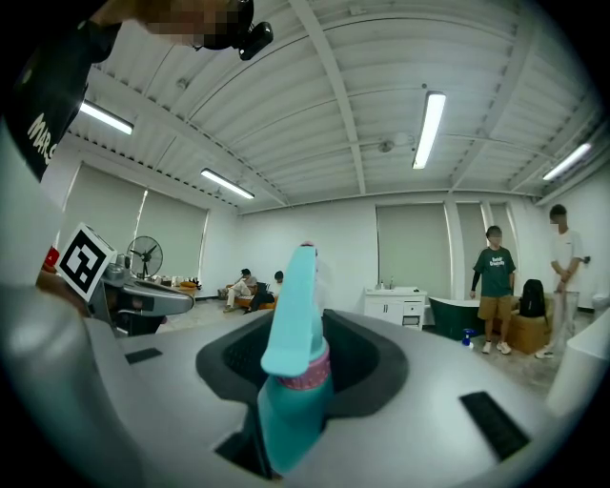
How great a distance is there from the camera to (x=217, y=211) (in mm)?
3663

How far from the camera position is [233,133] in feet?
5.122

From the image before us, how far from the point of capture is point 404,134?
48.87 inches

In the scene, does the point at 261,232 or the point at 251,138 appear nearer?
the point at 251,138

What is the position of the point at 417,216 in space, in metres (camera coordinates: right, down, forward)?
(2.209, -0.474, 2.399)

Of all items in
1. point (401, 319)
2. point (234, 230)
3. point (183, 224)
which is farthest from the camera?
point (234, 230)

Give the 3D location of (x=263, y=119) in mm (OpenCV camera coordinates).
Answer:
(-504, -1453, 1389)

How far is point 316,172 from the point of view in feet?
8.050

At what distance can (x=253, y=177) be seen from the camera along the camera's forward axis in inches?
96.58

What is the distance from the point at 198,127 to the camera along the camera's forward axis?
134.6cm

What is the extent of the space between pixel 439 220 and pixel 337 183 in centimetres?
218.2

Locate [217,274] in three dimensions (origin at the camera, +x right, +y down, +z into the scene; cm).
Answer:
(-244.0, 92.2, 359.5)

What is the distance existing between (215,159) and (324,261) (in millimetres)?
2715

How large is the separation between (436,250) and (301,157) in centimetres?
291.9

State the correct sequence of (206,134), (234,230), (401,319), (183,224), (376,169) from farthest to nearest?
(234,230) > (183,224) > (376,169) > (401,319) > (206,134)

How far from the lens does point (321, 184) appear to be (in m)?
2.812

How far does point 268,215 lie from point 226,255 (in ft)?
5.567

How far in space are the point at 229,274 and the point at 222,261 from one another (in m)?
0.449

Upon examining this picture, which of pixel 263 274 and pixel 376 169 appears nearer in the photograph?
pixel 376 169

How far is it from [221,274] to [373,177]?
4.389 metres

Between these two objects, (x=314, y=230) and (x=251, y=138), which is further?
(x=314, y=230)

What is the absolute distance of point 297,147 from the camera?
1.860m

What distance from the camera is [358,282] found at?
8.707 ft
